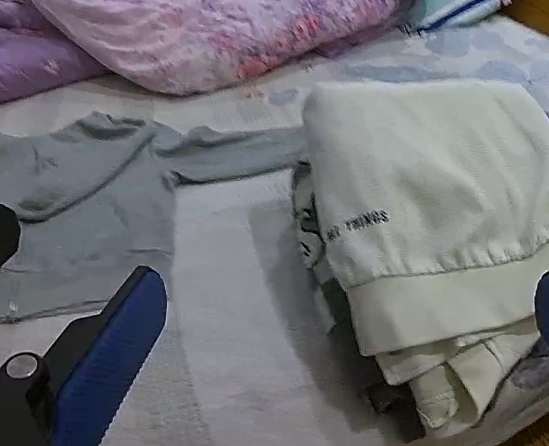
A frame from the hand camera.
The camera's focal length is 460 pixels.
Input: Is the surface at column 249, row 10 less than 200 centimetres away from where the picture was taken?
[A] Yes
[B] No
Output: [A] Yes
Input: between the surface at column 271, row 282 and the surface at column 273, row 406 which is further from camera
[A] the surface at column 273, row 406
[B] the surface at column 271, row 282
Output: [B] the surface at column 271, row 282
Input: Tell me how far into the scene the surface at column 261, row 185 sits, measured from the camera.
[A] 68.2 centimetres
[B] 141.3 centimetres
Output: [A] 68.2 centimetres
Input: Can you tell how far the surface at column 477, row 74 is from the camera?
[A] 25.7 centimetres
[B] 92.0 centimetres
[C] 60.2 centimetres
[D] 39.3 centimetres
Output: [B] 92.0 centimetres
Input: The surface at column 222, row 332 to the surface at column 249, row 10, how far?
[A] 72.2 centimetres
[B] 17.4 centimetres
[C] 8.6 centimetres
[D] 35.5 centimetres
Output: [A] 72.2 centimetres
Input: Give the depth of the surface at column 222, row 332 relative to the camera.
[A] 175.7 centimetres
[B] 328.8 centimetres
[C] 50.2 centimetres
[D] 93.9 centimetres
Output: [C] 50.2 centimetres
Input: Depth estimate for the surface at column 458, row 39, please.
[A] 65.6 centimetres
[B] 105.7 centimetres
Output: [B] 105.7 centimetres
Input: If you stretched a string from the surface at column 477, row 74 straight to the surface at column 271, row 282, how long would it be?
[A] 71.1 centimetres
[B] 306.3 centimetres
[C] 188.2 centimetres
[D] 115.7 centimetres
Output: [A] 71.1 centimetres
